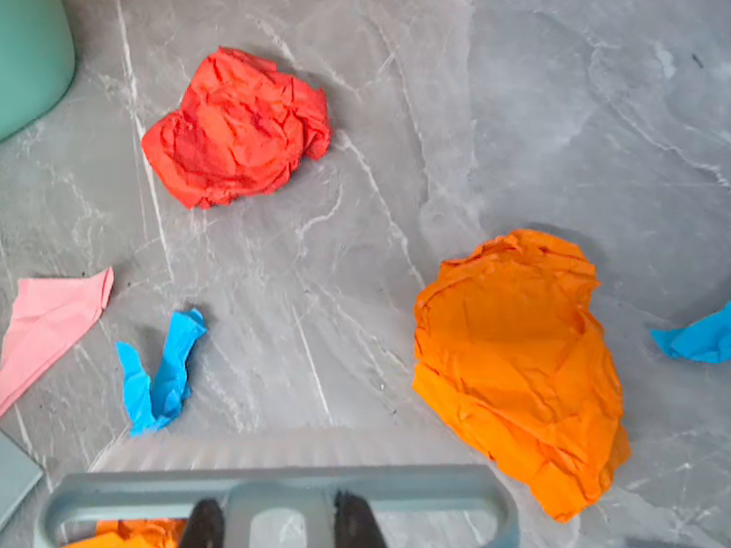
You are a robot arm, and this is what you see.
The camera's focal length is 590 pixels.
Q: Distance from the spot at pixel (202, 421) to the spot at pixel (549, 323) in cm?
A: 18 centimeters.
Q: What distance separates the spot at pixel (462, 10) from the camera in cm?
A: 40 centimeters.
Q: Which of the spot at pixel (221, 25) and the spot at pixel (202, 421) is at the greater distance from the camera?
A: The spot at pixel (221, 25).
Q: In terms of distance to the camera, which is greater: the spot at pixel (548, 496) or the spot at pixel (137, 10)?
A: The spot at pixel (137, 10).
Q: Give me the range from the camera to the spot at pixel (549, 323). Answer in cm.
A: 29 centimeters.
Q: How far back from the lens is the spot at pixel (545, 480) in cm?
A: 27 centimeters.
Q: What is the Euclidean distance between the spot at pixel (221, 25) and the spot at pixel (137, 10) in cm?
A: 8 centimeters.
